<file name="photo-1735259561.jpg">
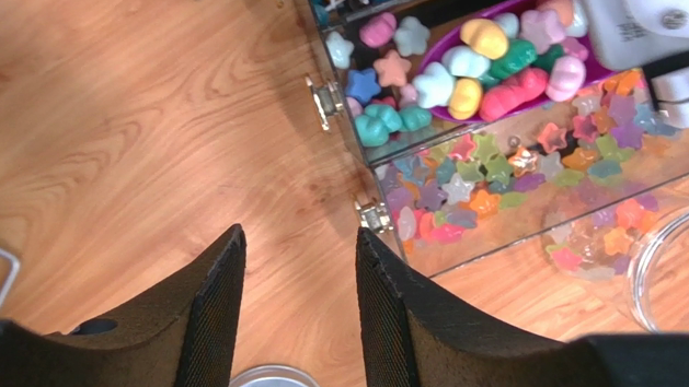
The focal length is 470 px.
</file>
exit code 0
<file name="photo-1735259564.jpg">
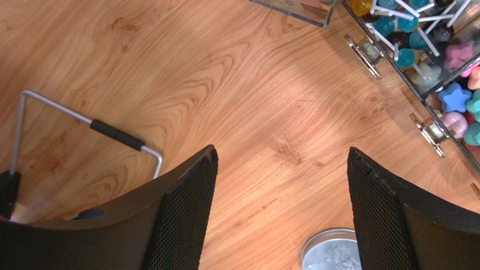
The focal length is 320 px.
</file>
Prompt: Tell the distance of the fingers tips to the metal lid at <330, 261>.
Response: 229 millimetres.

